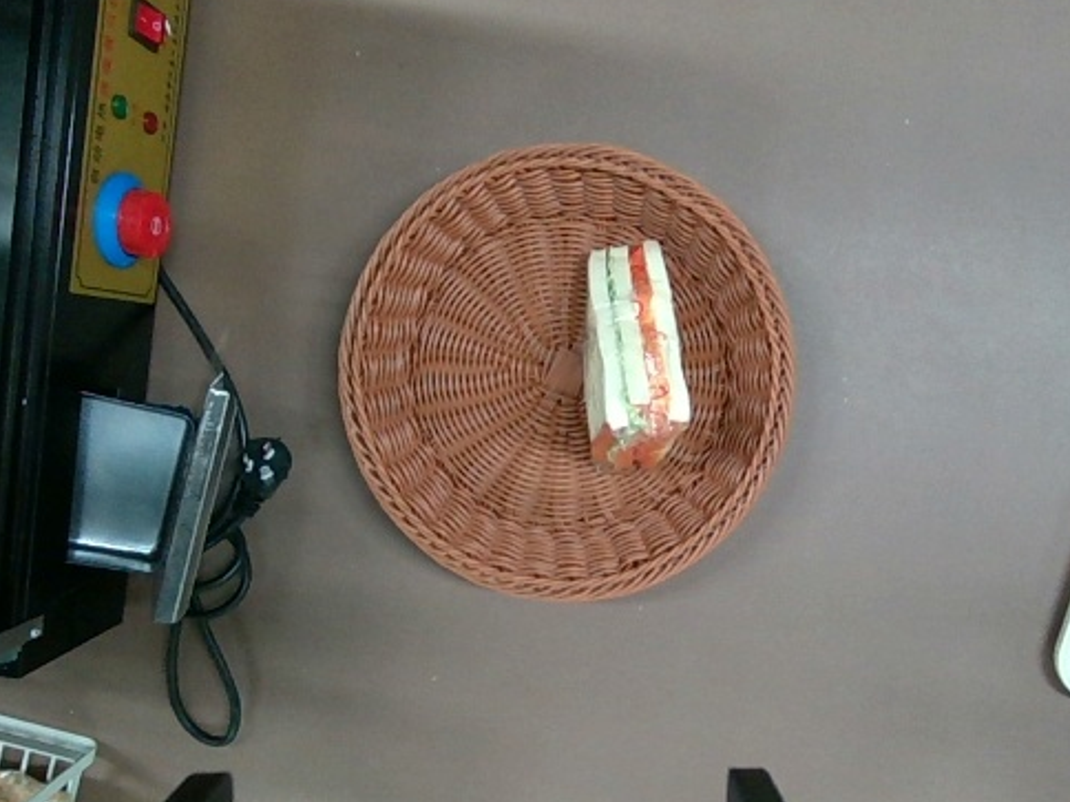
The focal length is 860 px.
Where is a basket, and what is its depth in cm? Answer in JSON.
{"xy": [441, 374], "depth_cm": 58.8}
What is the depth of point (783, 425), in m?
0.552
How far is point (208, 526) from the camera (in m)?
0.579
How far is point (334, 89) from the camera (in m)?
0.584
